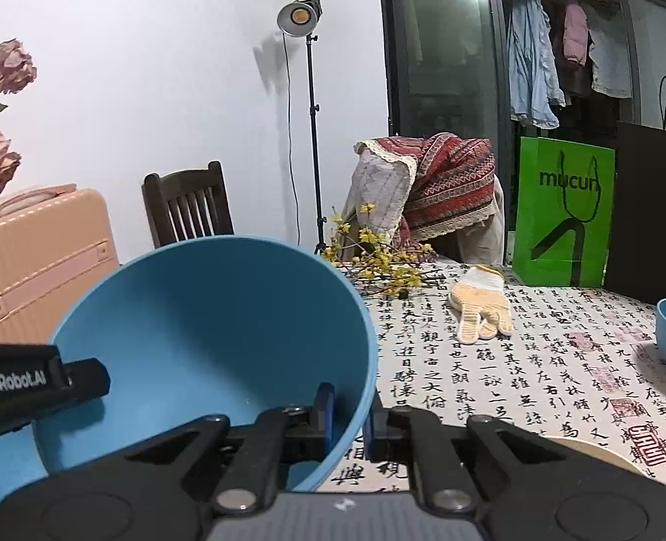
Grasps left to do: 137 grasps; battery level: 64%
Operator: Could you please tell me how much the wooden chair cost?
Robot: I can't tell from the photo.
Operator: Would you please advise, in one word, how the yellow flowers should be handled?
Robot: Gently
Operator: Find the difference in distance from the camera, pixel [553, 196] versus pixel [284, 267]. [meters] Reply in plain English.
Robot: That's about 0.387 m.
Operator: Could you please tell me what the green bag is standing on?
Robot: The green bag is standing on the cloth printed with Chinese characters.
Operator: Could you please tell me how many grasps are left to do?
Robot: 137 grasps
